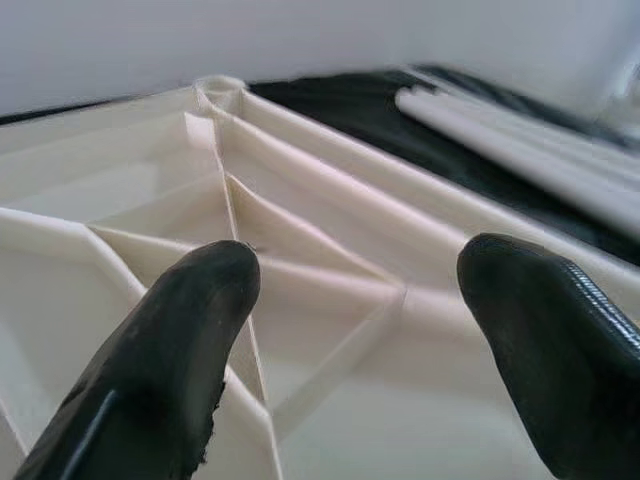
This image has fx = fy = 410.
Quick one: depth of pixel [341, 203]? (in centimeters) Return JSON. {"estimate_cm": 30.2}
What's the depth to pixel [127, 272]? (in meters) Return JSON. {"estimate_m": 0.207}
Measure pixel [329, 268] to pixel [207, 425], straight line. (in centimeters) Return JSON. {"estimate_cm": 17.7}
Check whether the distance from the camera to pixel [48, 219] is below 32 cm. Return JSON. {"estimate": true}
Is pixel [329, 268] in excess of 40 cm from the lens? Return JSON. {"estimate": false}
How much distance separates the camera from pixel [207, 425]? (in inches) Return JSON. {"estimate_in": 2.9}
